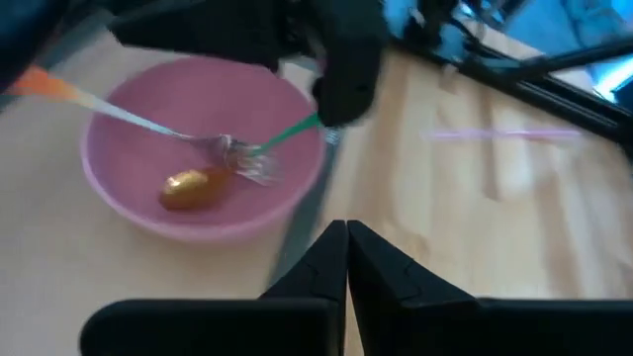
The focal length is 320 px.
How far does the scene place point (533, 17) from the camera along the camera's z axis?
2965mm

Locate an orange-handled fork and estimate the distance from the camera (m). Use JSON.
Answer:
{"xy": [130, 117], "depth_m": 0.208}

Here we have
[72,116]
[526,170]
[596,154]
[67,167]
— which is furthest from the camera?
[596,154]

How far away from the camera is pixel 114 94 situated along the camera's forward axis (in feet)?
0.688

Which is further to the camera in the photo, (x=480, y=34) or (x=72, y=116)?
(x=480, y=34)

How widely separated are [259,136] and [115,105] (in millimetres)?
108

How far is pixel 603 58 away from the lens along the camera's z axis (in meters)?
0.416

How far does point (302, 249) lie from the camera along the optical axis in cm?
26.7

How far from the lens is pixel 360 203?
1.007ft

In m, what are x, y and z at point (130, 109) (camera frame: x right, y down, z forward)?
(-0.132, -0.050, 0.223)

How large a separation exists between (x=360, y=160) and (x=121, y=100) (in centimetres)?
21.7

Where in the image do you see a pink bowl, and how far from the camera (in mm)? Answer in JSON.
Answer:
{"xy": [138, 178], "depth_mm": 231}

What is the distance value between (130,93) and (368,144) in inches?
8.94

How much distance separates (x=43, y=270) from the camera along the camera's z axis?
20.9cm

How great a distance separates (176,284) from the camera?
226 millimetres

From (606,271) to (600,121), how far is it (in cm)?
26.2

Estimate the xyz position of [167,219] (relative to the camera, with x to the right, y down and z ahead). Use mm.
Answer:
(-112, 28, 236)

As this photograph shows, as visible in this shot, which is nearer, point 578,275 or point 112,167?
point 112,167

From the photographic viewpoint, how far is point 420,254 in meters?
0.296

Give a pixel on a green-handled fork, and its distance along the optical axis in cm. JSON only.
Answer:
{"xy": [288, 133], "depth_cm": 25.4}
